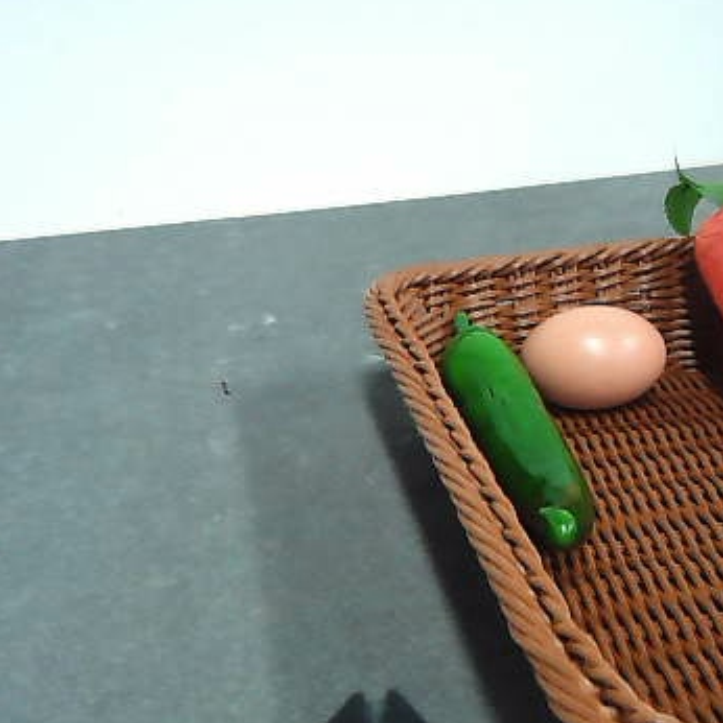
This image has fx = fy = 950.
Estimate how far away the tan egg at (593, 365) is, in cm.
40.0
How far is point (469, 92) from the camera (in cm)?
71.0
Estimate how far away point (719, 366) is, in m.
0.431
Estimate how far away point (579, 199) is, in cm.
71.6
